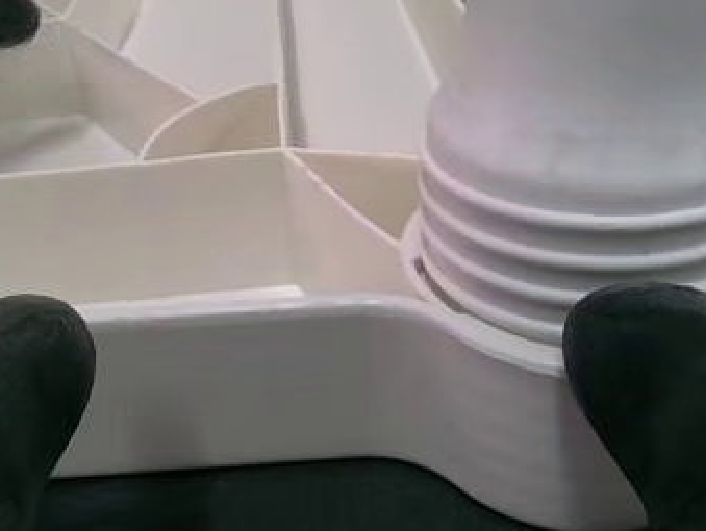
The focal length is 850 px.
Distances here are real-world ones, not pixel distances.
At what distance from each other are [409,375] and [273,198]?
4.9 centimetres

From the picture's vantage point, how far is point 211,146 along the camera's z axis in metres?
0.189

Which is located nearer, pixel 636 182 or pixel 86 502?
pixel 636 182

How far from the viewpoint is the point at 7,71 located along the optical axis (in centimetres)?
24.6

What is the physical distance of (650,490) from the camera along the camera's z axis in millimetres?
90

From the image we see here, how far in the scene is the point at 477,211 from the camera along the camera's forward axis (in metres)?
0.109

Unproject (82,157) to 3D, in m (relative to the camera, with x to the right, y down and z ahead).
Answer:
(-0.078, -0.031, 0.234)

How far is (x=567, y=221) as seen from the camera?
0.103 metres

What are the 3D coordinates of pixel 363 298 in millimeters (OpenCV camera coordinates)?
(1, 5, 124)

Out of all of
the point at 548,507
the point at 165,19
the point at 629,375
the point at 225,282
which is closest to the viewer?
the point at 629,375

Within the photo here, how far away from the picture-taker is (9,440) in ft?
0.238

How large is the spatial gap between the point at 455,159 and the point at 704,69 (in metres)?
0.030

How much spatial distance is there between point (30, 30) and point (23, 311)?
0.152m

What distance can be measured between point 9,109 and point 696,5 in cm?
21.6

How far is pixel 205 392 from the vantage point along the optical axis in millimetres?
131

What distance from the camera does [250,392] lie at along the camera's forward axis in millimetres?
131

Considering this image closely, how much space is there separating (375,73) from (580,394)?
176mm

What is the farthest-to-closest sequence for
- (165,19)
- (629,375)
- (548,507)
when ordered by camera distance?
(165,19) > (548,507) > (629,375)

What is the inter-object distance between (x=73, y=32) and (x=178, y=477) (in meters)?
0.157

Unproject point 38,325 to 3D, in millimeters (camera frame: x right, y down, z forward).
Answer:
(-34, 6, 87)

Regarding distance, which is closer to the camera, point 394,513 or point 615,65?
point 615,65

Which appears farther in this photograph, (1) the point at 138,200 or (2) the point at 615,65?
(1) the point at 138,200

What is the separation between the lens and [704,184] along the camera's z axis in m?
0.099
